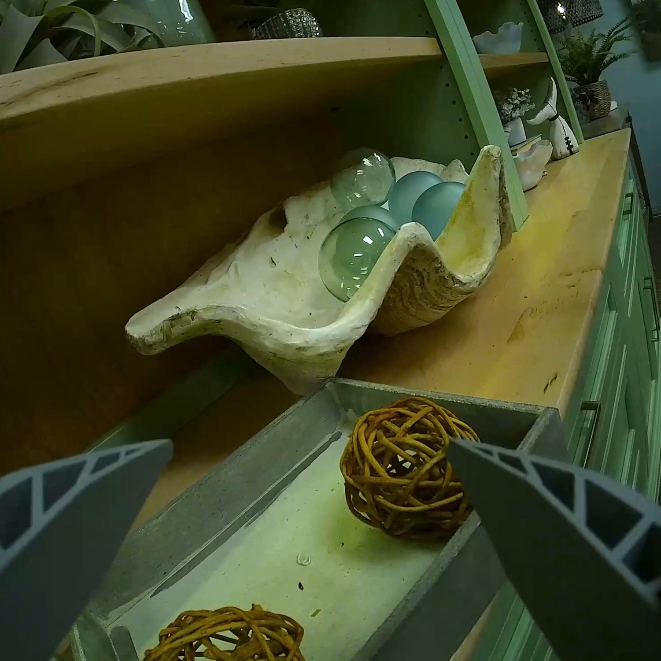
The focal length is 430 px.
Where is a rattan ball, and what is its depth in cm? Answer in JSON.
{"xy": [403, 488], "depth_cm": 21.1}
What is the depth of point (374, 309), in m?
0.343
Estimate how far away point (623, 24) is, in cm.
194.5
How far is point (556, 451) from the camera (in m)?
0.228
